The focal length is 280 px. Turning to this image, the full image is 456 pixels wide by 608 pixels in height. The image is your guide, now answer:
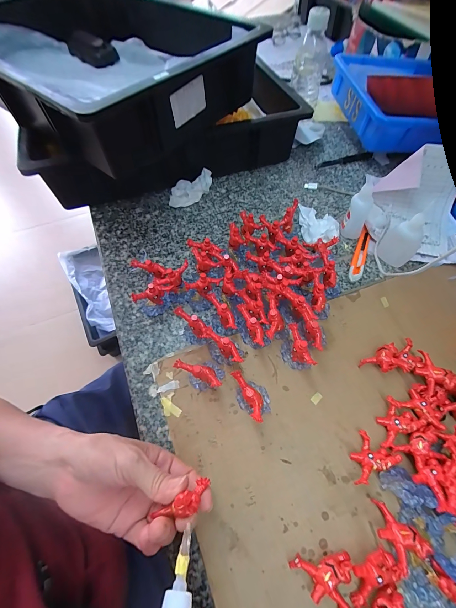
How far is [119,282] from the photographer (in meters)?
0.392

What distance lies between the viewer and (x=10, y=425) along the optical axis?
0.268 meters

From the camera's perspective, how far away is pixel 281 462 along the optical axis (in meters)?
0.273

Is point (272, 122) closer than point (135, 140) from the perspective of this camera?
No

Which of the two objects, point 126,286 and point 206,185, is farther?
point 206,185

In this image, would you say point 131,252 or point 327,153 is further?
point 327,153

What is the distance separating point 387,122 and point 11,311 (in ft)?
4.761

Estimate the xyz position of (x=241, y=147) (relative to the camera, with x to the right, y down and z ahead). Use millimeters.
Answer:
(23, -262, 466)

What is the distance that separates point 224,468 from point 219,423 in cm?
4.1

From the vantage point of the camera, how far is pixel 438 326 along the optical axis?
345 mm

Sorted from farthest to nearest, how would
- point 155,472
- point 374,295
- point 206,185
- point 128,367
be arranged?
point 206,185 → point 374,295 → point 128,367 → point 155,472

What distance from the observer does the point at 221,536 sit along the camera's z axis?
24.5 centimetres

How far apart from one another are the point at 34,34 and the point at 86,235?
3.271 ft

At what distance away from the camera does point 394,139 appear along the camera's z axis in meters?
0.472

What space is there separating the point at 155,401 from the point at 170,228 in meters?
0.264

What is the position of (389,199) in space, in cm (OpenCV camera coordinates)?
(26.4, -17.1, 45.5)

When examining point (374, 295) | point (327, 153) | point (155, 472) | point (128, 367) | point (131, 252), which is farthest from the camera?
point (327, 153)

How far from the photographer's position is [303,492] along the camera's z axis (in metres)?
0.261

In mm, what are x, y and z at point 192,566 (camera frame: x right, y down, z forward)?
(-30, 225, 239)

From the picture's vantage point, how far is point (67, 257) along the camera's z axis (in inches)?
43.23

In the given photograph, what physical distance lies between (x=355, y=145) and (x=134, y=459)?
65.2cm

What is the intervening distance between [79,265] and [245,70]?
0.962 meters

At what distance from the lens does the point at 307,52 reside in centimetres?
48.0
